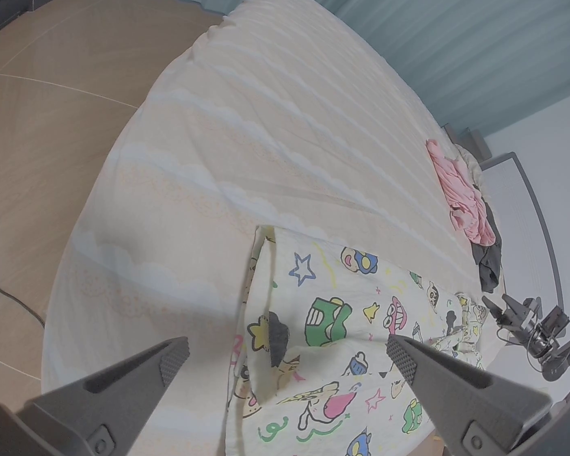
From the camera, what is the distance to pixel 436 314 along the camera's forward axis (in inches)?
10.09

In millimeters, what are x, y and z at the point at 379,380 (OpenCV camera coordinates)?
(73, 117, 130)

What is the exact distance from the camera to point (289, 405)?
0.111 metres

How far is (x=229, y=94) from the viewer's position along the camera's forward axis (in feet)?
0.640

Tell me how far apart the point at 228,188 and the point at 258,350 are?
0.116m

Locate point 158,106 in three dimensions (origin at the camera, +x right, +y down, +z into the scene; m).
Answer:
(-0.111, -0.108, 0.154)

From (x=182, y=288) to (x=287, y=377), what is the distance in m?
0.080

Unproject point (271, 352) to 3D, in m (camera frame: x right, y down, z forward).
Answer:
(-0.009, 0.077, 0.117)

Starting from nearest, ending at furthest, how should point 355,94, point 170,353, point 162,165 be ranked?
point 170,353 < point 162,165 < point 355,94

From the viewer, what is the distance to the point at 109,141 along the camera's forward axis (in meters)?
0.481

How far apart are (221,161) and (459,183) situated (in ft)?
2.296

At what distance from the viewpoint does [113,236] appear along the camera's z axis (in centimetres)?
10.7

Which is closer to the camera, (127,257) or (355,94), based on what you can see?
(127,257)

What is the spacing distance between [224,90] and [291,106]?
0.087 meters

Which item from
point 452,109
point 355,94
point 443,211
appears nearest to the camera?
point 355,94

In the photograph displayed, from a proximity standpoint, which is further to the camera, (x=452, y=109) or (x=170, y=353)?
(x=452, y=109)

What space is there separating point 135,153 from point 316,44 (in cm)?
47.9

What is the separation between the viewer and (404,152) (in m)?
0.422

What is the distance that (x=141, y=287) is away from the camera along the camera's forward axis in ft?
0.345

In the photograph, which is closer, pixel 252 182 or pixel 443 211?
pixel 252 182

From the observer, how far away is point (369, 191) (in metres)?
0.273

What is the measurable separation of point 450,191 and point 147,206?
717 mm

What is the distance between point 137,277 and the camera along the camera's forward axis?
4.18 inches
